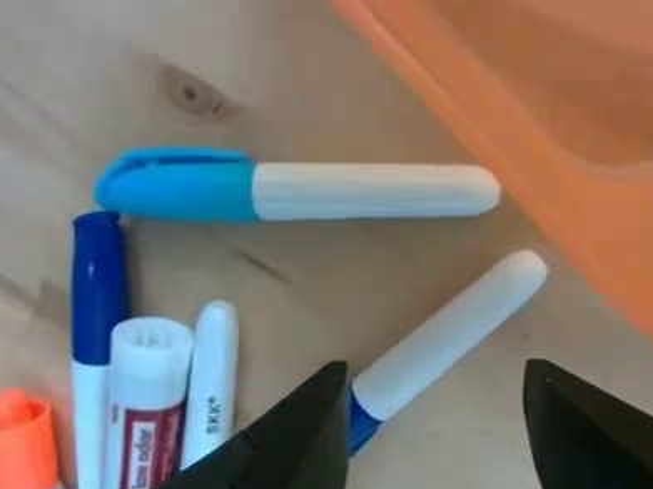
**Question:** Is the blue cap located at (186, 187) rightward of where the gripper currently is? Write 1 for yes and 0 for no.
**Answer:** 0

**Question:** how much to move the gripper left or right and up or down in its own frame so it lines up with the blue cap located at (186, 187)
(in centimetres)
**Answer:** To line the gripper up with the blue cap located at (186, 187) in its own frame, it should move 5.5 centimetres left and 3.7 centimetres up.

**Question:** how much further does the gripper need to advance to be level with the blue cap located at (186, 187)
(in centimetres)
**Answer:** The approach depth from the fingertips to the blue cap located at (186, 187) is about 2.0 centimetres.

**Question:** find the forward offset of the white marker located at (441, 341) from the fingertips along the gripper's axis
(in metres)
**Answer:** To be level with the white marker located at (441, 341), the gripper must still advance 0.015 metres.

